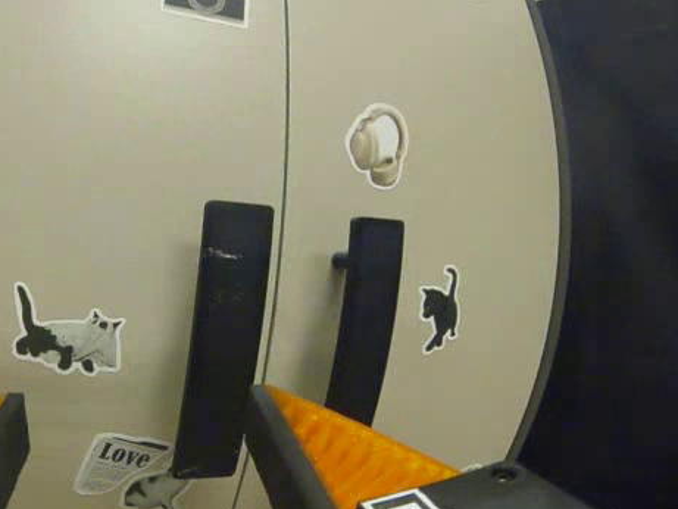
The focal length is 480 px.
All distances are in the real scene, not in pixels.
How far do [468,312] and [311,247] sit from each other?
0.14 meters

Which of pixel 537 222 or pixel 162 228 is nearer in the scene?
pixel 162 228

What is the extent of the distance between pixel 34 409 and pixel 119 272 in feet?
0.29

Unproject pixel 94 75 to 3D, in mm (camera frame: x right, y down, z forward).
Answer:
(-115, -100, 192)

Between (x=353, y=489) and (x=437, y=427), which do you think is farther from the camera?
(x=437, y=427)

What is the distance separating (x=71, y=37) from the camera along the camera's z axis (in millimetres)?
184

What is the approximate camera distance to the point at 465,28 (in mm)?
339

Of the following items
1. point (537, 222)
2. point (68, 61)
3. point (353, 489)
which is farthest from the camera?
point (537, 222)

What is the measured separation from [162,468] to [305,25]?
29.8 cm

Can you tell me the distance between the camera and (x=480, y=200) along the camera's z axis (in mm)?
330

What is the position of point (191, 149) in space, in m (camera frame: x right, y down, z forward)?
(-0.072, -0.059, 0.219)

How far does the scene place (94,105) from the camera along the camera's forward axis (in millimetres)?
192

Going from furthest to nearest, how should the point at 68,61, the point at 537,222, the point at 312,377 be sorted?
the point at 537,222
the point at 312,377
the point at 68,61

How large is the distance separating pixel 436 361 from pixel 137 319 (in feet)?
0.65

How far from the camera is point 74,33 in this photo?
0.18 meters

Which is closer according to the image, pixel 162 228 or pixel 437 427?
pixel 162 228

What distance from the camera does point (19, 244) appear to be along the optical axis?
0.17 meters

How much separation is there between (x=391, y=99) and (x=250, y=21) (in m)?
0.10

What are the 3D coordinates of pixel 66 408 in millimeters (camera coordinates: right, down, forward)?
(-120, 90, 189)

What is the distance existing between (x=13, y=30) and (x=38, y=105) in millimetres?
52

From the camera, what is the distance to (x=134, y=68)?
203 mm

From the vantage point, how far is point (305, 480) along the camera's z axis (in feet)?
0.35

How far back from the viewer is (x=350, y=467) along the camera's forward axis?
11.4 cm
